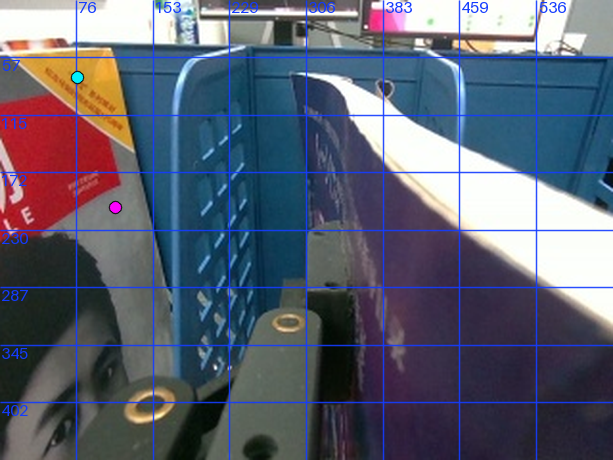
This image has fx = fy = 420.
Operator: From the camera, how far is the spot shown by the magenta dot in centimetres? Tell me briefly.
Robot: The depth is 21.3 centimeters.
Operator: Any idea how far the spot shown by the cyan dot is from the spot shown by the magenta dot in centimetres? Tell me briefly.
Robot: About 6.2 centimeters, straight-line.
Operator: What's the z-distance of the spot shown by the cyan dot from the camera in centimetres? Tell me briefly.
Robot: About 18.7 centimeters.
